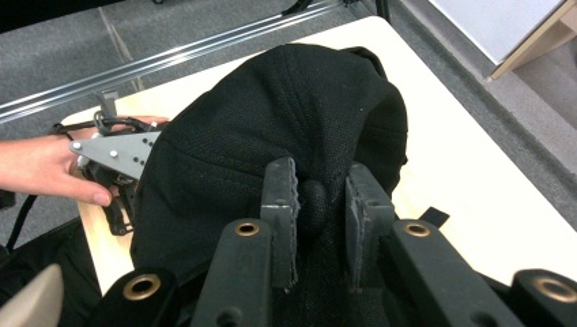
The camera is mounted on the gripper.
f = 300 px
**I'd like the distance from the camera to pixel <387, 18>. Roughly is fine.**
51 inches

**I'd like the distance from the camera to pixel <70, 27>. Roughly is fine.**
51 inches

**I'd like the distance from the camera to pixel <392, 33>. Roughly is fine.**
22 inches

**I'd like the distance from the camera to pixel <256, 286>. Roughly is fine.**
2 inches

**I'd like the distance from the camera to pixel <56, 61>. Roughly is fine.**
48 inches

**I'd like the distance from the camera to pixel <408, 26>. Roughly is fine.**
60 inches

